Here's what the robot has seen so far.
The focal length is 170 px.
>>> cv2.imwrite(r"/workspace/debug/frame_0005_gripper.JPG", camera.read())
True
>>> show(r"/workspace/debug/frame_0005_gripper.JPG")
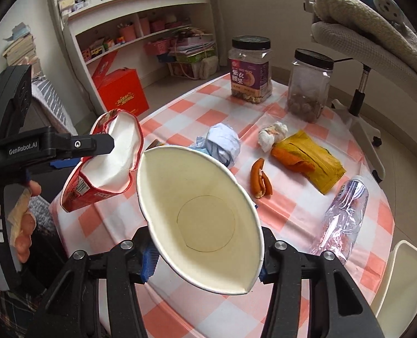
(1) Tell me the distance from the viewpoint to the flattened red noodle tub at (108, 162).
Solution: I'd say 14.2 centimeters.
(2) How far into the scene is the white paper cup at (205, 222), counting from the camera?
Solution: Looks like 9.3 centimeters.
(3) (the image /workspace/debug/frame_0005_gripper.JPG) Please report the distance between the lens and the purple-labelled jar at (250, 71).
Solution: About 33.8 centimeters from the camera.
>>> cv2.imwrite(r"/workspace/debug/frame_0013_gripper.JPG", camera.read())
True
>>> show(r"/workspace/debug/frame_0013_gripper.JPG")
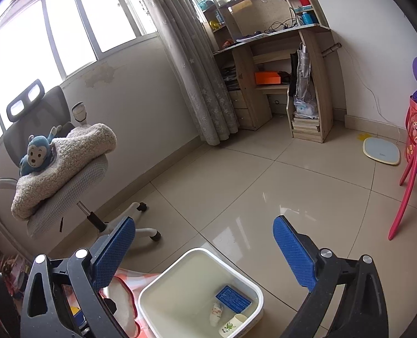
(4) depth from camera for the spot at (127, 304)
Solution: 28.2 centimeters from the camera.
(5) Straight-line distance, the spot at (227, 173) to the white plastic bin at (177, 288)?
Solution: Around 76.6 centimeters.
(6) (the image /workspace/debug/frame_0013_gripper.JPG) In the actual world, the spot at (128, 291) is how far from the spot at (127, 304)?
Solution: They're about 4.6 centimeters apart.
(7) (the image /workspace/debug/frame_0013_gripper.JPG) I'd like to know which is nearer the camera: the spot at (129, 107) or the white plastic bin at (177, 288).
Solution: Should be the white plastic bin at (177, 288).
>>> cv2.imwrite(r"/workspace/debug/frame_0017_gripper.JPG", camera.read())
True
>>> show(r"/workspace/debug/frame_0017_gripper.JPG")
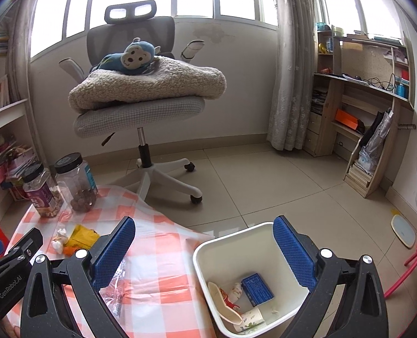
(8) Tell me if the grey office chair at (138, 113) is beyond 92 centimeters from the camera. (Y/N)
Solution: N
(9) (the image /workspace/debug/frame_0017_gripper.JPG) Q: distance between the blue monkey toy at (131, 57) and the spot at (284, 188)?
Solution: Best guess: 97.8 centimeters.
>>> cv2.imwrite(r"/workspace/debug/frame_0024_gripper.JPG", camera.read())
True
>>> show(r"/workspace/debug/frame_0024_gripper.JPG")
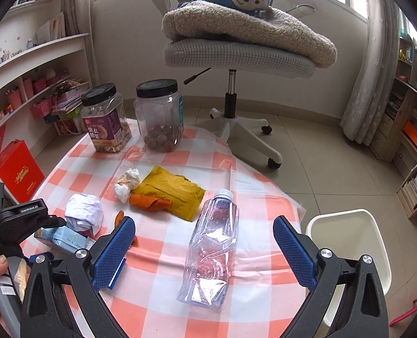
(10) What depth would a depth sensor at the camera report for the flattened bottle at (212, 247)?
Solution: Somewhere near 19.4 centimeters.
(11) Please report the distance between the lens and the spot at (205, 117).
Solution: Around 110.1 centimeters.
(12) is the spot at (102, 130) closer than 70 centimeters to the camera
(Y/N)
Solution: Y
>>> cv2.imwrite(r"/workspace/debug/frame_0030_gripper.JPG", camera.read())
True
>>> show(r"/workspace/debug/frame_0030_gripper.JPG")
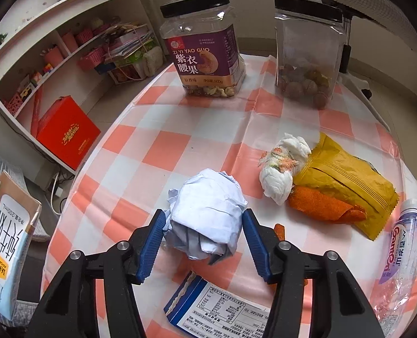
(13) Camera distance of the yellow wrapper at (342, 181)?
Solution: It's about 13.0 centimeters away.
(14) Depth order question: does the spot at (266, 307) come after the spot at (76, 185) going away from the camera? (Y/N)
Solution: N
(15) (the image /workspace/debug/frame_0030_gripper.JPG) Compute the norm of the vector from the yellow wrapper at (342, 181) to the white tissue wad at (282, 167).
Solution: Approximately 7.1 centimeters.
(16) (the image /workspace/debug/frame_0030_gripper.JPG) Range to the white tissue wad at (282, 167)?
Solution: Close to 14.0 centimeters.
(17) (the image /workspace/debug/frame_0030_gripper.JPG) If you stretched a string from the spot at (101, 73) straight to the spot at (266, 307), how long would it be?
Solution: Just about 142.7 centimeters.
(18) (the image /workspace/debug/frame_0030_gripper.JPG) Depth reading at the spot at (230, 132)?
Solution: It's about 21.2 centimeters away.
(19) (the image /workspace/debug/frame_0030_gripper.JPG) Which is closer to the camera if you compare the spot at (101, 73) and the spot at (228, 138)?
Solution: Going with the spot at (228, 138).
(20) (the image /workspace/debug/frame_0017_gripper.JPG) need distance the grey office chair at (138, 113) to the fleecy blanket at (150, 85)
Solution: Looks like 9.0 centimeters.
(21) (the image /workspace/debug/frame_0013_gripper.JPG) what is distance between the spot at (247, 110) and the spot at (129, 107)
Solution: Somewhere around 91.6 centimeters.
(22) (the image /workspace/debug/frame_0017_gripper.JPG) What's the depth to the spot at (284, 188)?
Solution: That's 92.1 centimeters.
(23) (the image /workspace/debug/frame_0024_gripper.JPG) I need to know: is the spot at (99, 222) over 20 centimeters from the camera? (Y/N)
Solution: Y
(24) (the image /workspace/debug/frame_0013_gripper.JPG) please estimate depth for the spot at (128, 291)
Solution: The spot at (128, 291) sits about 32.4 centimeters away.
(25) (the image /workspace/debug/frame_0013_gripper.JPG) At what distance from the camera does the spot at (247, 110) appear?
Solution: I'd say 128.3 centimeters.
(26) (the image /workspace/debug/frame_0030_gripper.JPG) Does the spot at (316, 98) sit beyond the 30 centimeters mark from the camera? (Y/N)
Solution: N
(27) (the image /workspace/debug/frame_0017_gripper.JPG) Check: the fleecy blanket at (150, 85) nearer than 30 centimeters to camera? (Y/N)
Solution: N
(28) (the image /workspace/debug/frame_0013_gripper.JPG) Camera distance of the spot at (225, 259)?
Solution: 59.0 centimeters from the camera.
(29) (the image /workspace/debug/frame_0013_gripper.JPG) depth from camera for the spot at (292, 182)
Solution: 77.1 centimeters.
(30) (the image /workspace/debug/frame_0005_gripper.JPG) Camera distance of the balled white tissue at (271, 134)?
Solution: Close to 28.3 centimeters.
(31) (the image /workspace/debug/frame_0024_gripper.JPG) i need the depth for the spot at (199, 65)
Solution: The spot at (199, 65) sits about 36.5 centimeters away.
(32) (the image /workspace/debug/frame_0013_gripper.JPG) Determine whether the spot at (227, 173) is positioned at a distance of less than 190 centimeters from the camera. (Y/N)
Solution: Y
